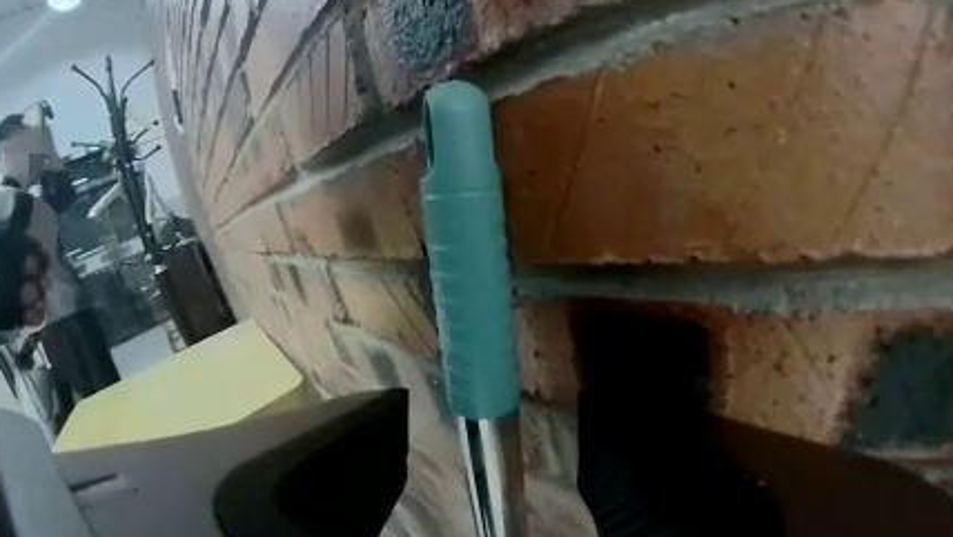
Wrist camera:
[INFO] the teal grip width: 2 cm
